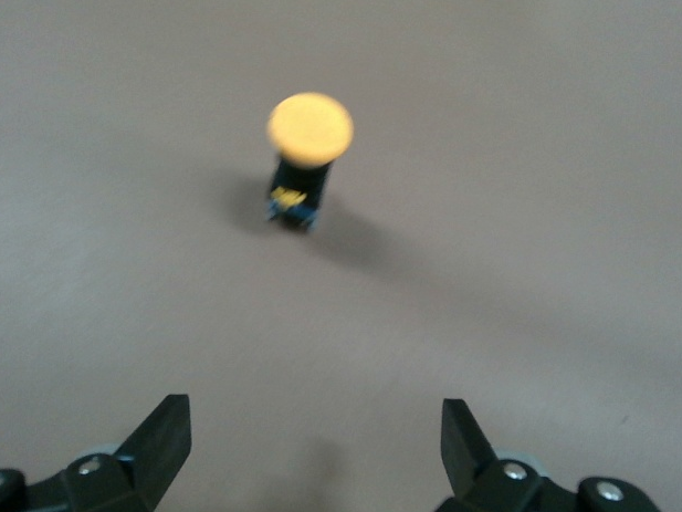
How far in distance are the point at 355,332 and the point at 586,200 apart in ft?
0.653

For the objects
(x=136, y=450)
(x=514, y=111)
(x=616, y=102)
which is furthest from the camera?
(x=616, y=102)

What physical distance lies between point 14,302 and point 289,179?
15.1 centimetres

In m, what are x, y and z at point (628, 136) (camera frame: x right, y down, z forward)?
(0.230, -0.095, 0.339)

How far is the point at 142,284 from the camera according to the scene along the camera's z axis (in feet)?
0.748

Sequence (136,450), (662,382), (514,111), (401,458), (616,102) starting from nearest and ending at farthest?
(136,450)
(401,458)
(662,382)
(514,111)
(616,102)

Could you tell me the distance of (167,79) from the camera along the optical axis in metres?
0.284

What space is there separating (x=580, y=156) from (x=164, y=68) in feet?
1.004

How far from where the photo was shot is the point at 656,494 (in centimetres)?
22.9

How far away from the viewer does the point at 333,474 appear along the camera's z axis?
8.14 inches

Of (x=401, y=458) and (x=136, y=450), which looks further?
(x=401, y=458)

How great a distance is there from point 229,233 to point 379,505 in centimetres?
16.4

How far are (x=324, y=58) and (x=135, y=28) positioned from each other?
132 millimetres

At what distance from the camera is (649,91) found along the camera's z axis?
36.5 cm

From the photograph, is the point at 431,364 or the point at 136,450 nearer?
the point at 136,450

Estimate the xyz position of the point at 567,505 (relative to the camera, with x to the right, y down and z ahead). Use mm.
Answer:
(53, 59, 99)

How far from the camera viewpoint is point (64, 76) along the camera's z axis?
27.1 cm

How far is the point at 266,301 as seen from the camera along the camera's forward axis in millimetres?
236

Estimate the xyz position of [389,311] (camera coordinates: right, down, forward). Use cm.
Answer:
(2.8, 3.2, 24.6)

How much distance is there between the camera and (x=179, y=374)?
0.214 meters

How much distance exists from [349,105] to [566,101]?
0.594 ft

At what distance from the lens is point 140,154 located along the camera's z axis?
0.259m
